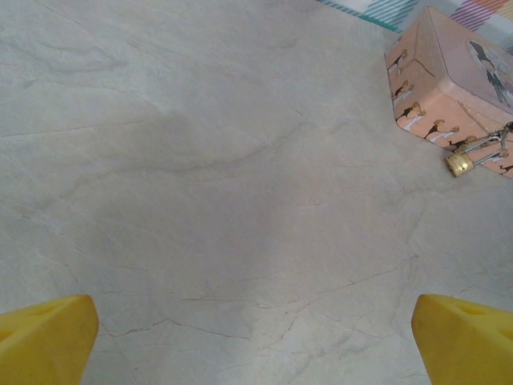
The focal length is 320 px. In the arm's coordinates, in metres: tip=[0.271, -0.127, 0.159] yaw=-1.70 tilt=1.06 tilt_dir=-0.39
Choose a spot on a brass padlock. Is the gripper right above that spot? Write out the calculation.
Brass padlock: at (458, 162)
Spot straight below the gripper: (164, 353)
Gap right in the picture ≈ 0.353 m
Gap up in the picture ≈ 0.234 m
Picture right, in the arm's axes = (cos(yaw), sin(yaw)) = (cos(-1.70), sin(-1.70)) = (-0.129, -0.992)
Picture up, in the arm's axes = (-sin(yaw), cos(yaw)) = (0.992, -0.129)
Move = gap right × picture right + gap up × picture up = 0.353 × (-0.129, -0.992) + 0.234 × (0.992, -0.129) = (0.187, -0.380) m
New position = tip + move = (0.271, -0.127) + (0.187, -0.380) = (0.458, -0.507) m
Length of the move = √(0.187² + (-0.380)²) = 0.424 m
Lined up (within 0.02 m)? 0.424 ≥ 0.02, so no
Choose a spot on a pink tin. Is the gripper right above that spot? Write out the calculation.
Pink tin: at (451, 78)
Spot straight below the gripper: (164, 353)
Gap right in the picture ≈ 0.275 m
Gap up in the picture ≈ 0.287 m
Picture right, in the arm's axes = (cos(yaw), sin(yaw)) = (cos(-1.70), sin(-1.70)) = (-0.129, -0.992)
Picture up, in the arm's axes = (-sin(yaw), cos(yaw)) = (0.992, -0.129)
Move = gap right × picture right + gap up × picture up = 0.275 × (-0.129, -0.992) + 0.287 × (0.992, -0.129) = (0.249, -0.310) m
New position = tip + move = (0.271, -0.127) + (0.249, -0.310) = (0.520, -0.437) m
Length of the move = √(0.249² + (-0.310)²) = 0.398 m
Lined up (within 0.02 m)? 0.398 ≥ 0.02, so no
